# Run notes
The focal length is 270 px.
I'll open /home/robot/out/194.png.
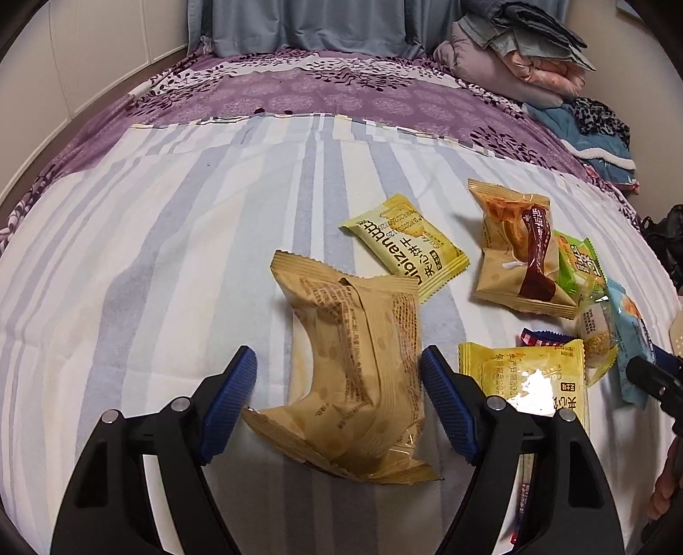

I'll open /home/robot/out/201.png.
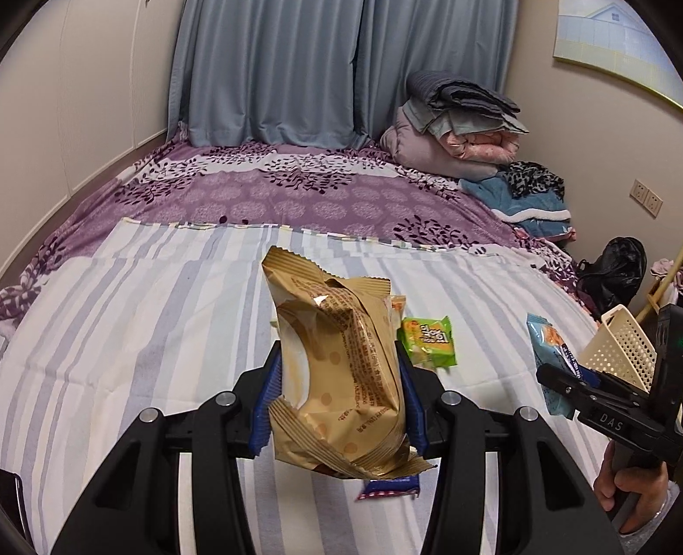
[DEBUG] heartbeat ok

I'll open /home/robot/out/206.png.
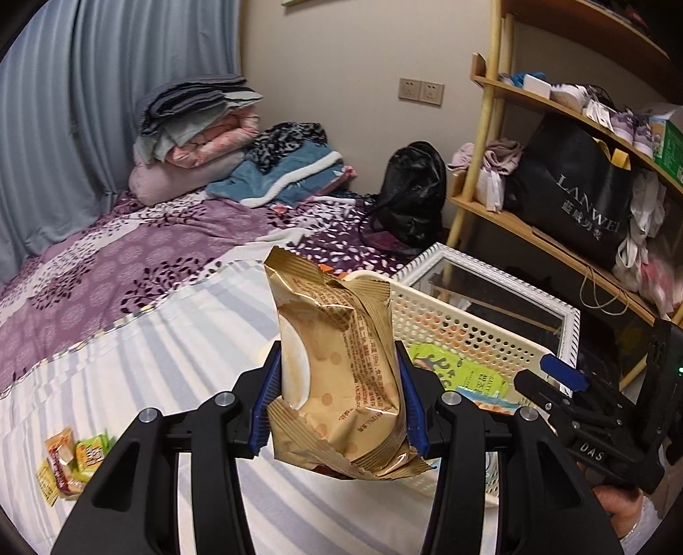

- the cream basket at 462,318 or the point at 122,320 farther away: The point at 122,320.
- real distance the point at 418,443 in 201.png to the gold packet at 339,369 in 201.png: 38mm.
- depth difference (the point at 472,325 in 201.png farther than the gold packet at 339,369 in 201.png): 277mm.
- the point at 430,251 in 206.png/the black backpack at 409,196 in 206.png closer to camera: The point at 430,251 in 206.png.
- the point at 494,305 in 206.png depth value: 483mm.
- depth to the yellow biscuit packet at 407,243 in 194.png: 158mm.
